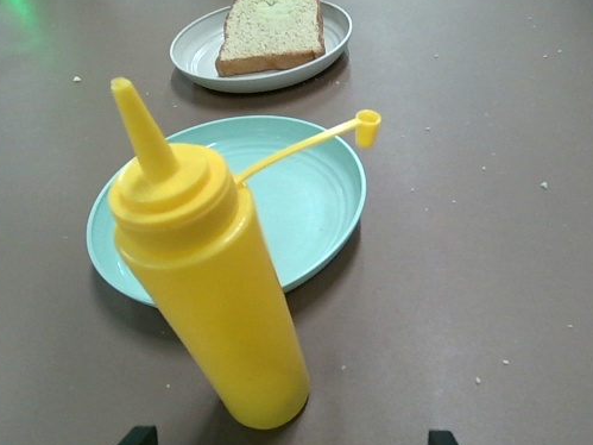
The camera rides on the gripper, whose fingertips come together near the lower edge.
[INFO] the yellow squeeze bottle lateral side vs the fingertips: left
[INFO] the yellow squeeze bottle distance from viewpoint (metres): 0.134
